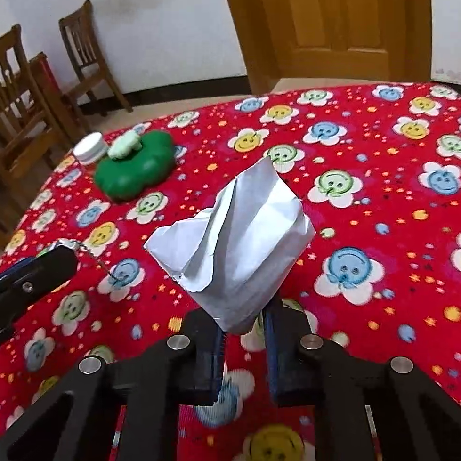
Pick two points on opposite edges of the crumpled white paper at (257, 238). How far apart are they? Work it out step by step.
True size ≈ 4.4 cm
Edges: (186, 291), (302, 206)
Apparent size = √((302 − 186)² + (291 − 206)²) = 144 px
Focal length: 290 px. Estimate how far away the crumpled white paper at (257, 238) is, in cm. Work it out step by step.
Distance from the camera = focal length × true size ÷ apparent size = 290 × 4.4 ÷ 144 = 8.9 cm
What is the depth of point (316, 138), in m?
0.255
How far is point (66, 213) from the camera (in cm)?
27.9
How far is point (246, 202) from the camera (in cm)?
8.9
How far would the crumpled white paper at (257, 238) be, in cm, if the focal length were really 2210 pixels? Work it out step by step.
Distance from the camera = focal length × true size ÷ apparent size = 2210 × 4.4 ÷ 144 = 67.5 cm
